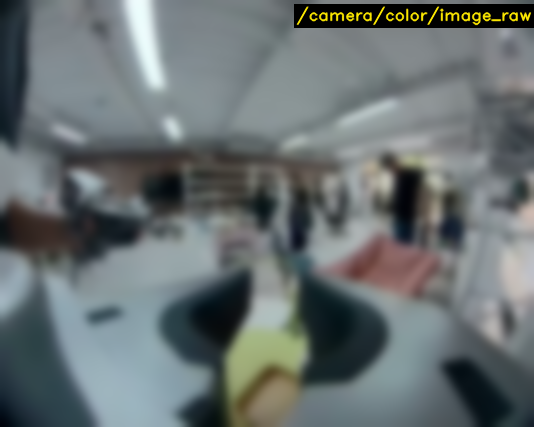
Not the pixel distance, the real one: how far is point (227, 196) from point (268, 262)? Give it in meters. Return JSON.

{"value_m": 2.75}

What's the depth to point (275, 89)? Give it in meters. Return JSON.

{"value_m": 2.07}

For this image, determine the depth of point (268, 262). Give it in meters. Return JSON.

{"value_m": 2.64}

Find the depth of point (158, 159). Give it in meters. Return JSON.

{"value_m": 3.95}

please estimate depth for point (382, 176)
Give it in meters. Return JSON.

{"value_m": 4.40}

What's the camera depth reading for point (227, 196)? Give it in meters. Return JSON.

{"value_m": 4.65}

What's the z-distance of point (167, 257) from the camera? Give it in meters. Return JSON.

{"value_m": 2.63}

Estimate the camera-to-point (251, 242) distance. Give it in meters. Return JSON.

{"value_m": 2.47}

